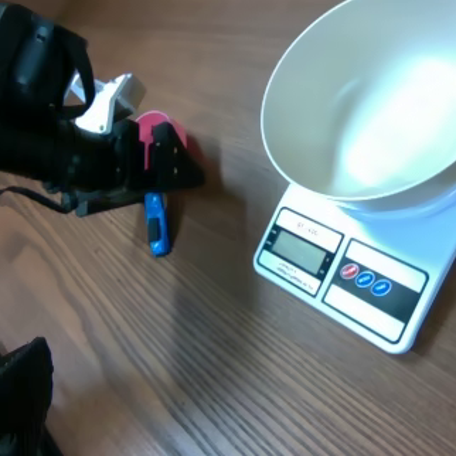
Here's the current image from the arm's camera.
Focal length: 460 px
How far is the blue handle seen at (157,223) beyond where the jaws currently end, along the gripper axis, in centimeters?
about 35.1 cm
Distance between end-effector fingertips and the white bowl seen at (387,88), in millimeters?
about 314 mm
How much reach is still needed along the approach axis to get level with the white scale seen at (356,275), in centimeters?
about 22.0 cm
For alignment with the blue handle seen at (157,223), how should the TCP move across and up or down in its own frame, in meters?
0.125 m to the left; 0.148 m down
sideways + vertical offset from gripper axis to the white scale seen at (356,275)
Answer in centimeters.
5.9 cm to the right; 12.4 cm down
